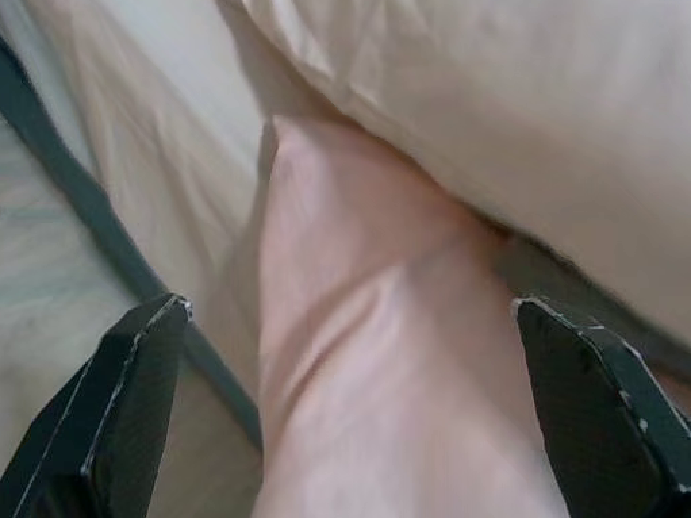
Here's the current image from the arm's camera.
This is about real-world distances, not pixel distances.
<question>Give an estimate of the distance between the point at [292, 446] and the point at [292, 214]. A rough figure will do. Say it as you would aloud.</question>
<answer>Sixteen centimetres</answer>
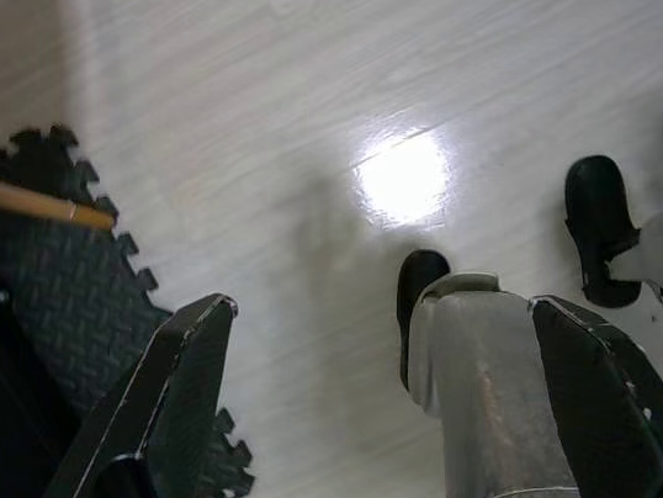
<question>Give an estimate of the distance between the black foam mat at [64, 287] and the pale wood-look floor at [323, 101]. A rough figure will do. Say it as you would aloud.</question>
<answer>Forty centimetres</answer>
